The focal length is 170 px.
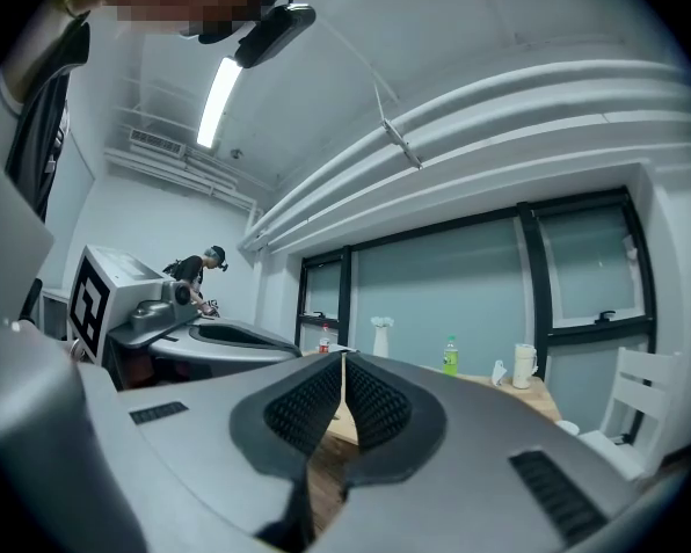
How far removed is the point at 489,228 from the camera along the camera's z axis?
40.66 inches

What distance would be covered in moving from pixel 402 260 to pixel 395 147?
922 millimetres

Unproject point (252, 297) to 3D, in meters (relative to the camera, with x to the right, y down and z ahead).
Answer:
(-1.482, 0.341, 2.576)

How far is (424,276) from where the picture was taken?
4.462ft

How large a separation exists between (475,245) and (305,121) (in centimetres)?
231.5

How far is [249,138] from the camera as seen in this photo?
1.847 metres

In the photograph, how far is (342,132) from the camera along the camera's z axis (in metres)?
1.832

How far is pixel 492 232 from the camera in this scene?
1.019m

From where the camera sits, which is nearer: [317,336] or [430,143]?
[430,143]

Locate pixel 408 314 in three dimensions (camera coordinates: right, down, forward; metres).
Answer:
(0.530, 0.325, 1.403)

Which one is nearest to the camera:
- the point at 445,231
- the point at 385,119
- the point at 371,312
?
the point at 385,119

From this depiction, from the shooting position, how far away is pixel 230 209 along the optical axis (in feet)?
8.057

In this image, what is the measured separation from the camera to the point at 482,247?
106.4 centimetres

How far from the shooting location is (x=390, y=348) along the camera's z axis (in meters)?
1.455

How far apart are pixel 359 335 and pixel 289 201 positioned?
1.433m

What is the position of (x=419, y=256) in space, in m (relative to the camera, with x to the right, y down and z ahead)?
(0.632, -0.166, 1.418)

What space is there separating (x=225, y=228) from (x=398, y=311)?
2777 mm

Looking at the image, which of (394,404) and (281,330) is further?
(281,330)

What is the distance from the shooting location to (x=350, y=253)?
188.2 centimetres

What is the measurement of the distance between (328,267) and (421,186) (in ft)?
4.562

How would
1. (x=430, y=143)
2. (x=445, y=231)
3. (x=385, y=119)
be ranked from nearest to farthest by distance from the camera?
(x=385, y=119) < (x=430, y=143) < (x=445, y=231)

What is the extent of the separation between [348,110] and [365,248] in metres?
1.667

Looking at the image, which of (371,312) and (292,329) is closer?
(371,312)
